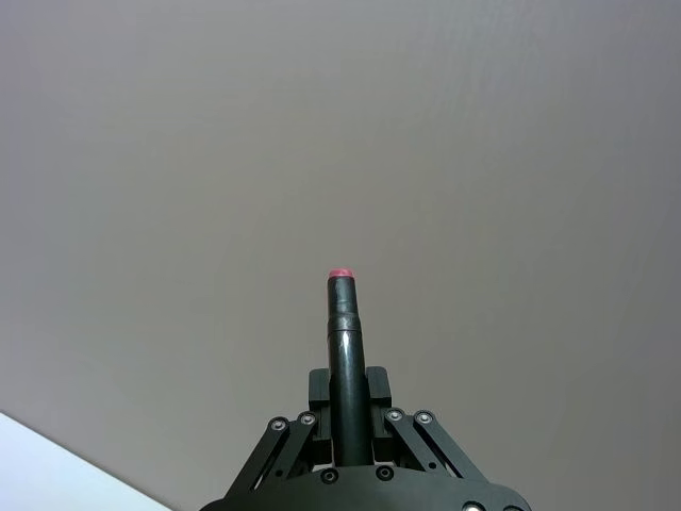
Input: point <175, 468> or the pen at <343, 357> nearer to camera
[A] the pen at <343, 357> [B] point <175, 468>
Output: A
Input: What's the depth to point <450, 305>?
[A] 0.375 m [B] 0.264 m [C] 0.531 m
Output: B
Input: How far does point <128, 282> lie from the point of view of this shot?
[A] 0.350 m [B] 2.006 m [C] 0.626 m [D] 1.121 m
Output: A
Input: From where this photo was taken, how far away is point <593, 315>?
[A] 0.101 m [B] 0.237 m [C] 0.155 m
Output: B
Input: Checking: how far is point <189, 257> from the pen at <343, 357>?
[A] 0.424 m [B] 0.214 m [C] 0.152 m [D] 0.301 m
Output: B
